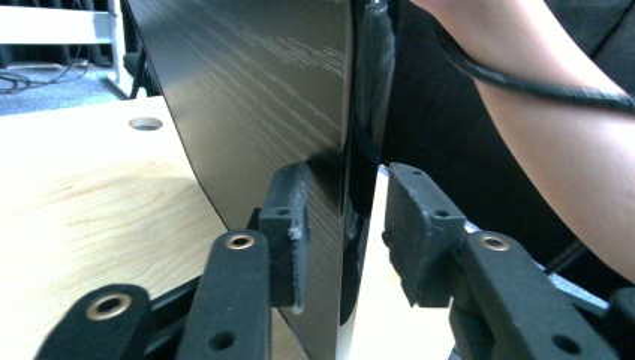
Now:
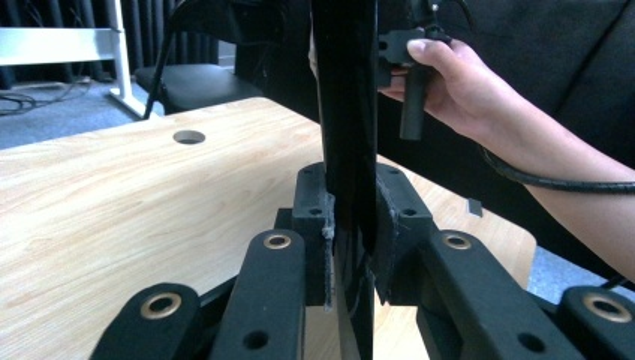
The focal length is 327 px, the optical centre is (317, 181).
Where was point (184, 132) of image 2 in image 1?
[143, 119]
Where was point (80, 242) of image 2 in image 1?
out of view
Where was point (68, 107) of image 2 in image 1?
[62, 89]
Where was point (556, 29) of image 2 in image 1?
hidden
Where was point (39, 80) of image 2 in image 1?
[36, 60]
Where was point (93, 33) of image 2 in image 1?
[91, 16]
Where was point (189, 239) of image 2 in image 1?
[113, 228]
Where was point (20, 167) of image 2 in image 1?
out of view
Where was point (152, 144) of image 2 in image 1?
[102, 128]
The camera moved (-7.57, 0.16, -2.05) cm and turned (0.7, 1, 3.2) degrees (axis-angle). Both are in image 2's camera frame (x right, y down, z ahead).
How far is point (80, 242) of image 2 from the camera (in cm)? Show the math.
Same point in image 1: out of view, so can't triangulate
Depth ≈ 31.9 cm
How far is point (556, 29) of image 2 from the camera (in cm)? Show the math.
Same point in image 1: hidden, so can't triangulate
Depth ≈ 98.6 cm
